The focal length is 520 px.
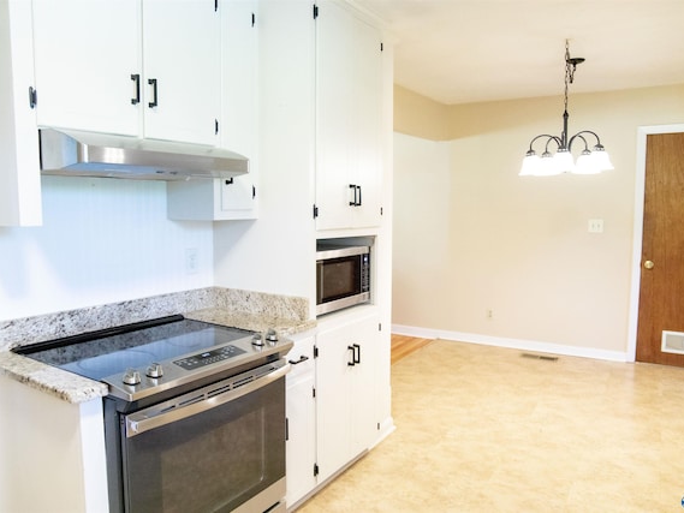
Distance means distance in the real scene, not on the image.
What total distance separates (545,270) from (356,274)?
114 inches

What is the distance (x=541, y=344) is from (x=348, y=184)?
3383 millimetres

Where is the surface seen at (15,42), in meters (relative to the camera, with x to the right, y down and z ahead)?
(-0.99, -0.65, 1.58)

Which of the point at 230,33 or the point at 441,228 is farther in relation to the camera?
the point at 441,228

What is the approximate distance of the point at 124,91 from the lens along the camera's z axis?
1877 millimetres

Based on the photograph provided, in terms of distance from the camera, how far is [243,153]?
2374mm

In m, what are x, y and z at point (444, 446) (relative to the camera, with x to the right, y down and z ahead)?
(0.61, 1.13, 3.09)

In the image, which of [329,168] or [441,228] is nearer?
[329,168]

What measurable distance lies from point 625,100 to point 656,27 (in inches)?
69.0

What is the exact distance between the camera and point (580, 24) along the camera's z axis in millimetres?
2929

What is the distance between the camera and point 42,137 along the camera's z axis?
1.65m

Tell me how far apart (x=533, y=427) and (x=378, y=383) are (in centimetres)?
116

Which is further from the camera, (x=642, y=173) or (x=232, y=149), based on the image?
(x=642, y=173)

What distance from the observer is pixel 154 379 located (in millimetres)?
1599

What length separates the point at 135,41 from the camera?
1.91 m

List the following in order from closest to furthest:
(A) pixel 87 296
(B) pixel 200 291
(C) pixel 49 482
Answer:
(C) pixel 49 482 → (A) pixel 87 296 → (B) pixel 200 291

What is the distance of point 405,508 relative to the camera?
96.7 inches

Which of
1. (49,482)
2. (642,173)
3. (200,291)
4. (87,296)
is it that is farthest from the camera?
(642,173)

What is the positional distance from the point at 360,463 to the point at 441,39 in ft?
8.32

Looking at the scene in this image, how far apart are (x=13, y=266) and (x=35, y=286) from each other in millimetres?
110

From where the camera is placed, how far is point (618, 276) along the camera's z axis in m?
4.72

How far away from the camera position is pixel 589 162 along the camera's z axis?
294 cm

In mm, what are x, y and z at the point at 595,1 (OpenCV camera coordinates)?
(1281, -1286, 2610)
